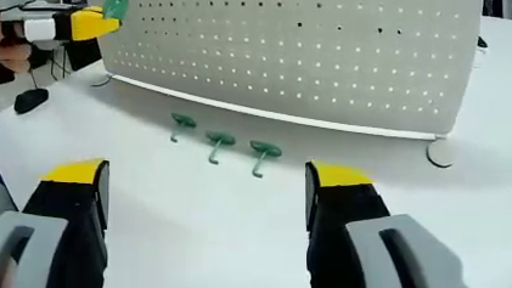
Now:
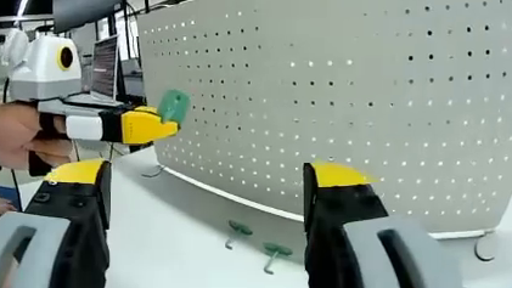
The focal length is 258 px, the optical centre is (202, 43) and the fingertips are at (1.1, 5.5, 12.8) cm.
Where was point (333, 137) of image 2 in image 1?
[282, 39]
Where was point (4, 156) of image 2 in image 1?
out of view
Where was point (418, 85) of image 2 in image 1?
out of view
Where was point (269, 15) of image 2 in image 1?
out of view
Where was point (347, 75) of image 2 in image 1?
out of view
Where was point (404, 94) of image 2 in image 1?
out of view
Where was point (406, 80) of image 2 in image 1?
out of view
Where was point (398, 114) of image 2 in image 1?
[346, 18]
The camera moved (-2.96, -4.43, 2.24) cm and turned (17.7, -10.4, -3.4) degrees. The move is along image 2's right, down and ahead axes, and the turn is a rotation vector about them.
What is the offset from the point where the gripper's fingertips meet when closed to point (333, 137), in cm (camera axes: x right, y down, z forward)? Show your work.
Match in image 1: (282, 39)
Lens distortion: too large to triangulate
Depth by eye ≈ 28.5 cm
Right of the camera ≈ 16.9 cm
Down from the camera ≈ 12.1 cm
From the fingertips = (right, down, depth) − fingertips = (16.9, 12.1, 28.5) − (1.1, 5.5, 12.8) = (15.8, 6.6, 15.7) cm
Between the fingers? no
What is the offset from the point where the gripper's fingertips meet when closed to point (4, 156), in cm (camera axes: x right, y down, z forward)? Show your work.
Match in image 1: out of view, so can't triangulate
Depth by eye ≈ 19.2 cm
Right of the camera ≈ -20.9 cm
Down from the camera ≈ 11.9 cm
From the fingertips = (right, down, depth) − fingertips = (-20.9, 11.9, 19.2) − (1.1, 5.5, 12.8) = (-22.0, 6.4, 6.4) cm
Between the fingers? no
